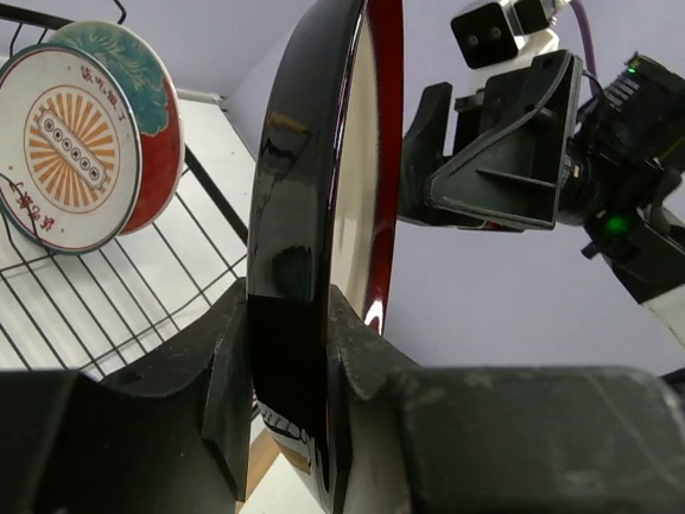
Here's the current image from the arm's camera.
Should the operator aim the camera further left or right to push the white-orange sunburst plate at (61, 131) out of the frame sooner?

right

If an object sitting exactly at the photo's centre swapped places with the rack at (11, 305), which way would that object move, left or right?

left

